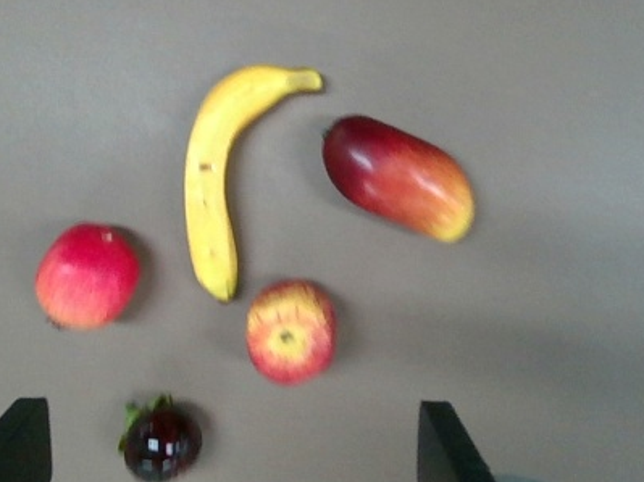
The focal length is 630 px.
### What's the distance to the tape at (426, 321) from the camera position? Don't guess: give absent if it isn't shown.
absent

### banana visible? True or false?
true

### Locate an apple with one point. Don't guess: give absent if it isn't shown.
(291, 332)

